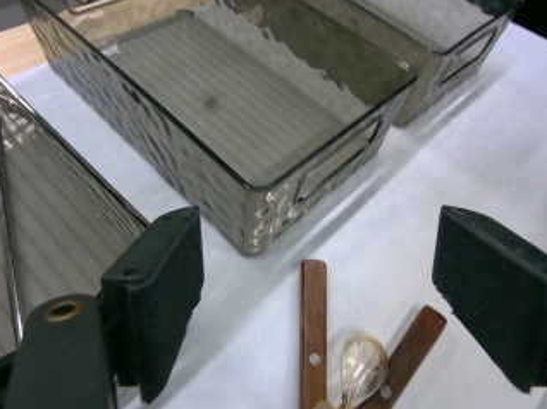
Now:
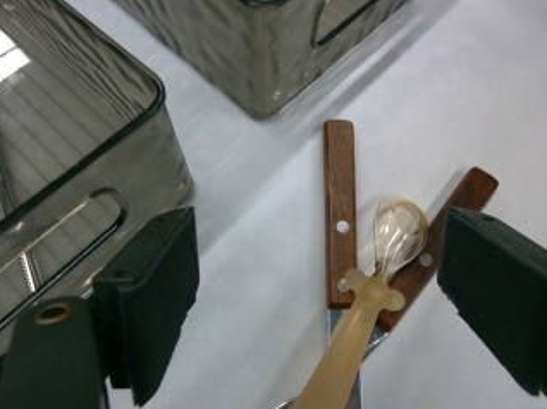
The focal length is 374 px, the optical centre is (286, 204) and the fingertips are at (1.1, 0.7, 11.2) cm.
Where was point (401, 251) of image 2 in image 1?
[364, 384]
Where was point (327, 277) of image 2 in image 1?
[300, 406]
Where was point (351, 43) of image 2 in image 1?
[326, 193]
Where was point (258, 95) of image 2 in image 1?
[248, 240]
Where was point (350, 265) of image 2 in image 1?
[320, 397]
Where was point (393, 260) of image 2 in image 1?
[356, 393]
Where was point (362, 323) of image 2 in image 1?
out of view
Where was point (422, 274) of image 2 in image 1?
[382, 405]
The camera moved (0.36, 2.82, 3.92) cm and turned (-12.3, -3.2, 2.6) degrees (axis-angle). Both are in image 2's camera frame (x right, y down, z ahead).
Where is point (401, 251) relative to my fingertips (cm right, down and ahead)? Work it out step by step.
Match in image 1: (364, 384)
Lens distortion: small
Without the rotation = (364, 384) rotated by (12.3, 3.2, -2.6) degrees = (385, 291)
Parallax in y = 291 − 251 = 40 px
Pixels from centre = 291 − 204 = 87 px
Depth = (focal length × move down − pixels from centre × move ahead) / parallax = (374 × 2.82 − 87 × 3.92) / 40 = (1054.68 − 341.04) / 40 = 713.64 / 40 = 17.8 cm
Right of the camera = (x − centre x) × depth / focal length = (401 − 286) × 17.8 / 374 = 5.5 cm
Down from the camera = (y − centre y) × depth / focal length = (251 − 204) × 17.8 / 374 = 2.2 cm
From the fingertips = (right, down, depth) − fingertips = (5.5, 2.2, 17.8) − (1.1, 0.7, 11.2) = (4.4, 1.5, 6.6) cm
Between the fingers? no
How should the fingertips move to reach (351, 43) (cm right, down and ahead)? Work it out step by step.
Match in image 1: (326, 193)
Lens distortion: small
Without the rotation = (326, 193) rotated by (12.3, 3.2, -2.6) degrees = (346, 108)
Parallax in y = 108 − 43 = 65 px
Pixels from centre = 108 − 204 = -96 px
Depth = (focal length × move down − pixels from centre × move ahead) / parallax = (374 × 2.82 − (-96) × 3.92) / 65 = (1054.68 − (-376.32)) / 65 = 1431 / 65 = 22.0 cm
Right of the camera = (x − centre x) × depth / focal length = (351 − 286) × 22.0 / 374 = 3.8 cm
Down from the camera = (y − centre y) × depth / focal length = (43 − 204) × 22.0 / 374 = -9.5 cm
From the fingertips = (right, down, depth) − fingertips = (3.8, -9.5, 22.0) − (1.1, 0.7, 11.2) = (2.7, -10.2, 10.8) cm
Between the fingers? no
